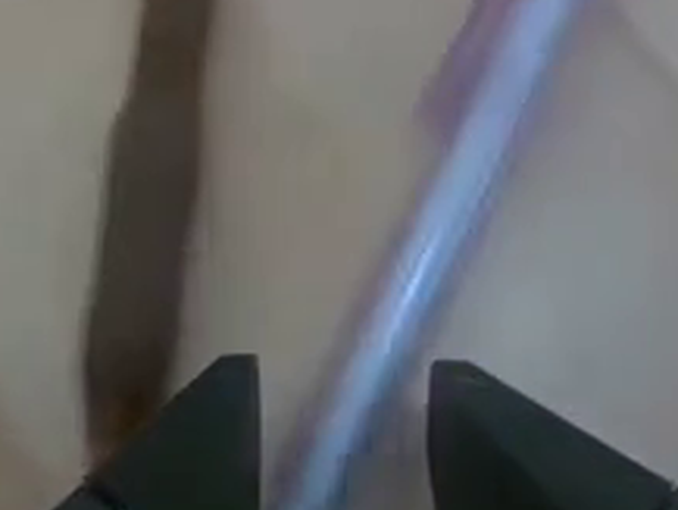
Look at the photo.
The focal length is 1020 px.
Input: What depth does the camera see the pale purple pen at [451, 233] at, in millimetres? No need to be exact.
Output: about 126 millimeters
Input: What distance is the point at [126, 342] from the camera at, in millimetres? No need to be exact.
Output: about 119 millimeters
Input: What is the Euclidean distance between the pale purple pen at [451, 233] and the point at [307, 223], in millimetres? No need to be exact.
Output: about 18 millimeters
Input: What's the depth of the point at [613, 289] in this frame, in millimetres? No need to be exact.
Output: about 127 millimeters
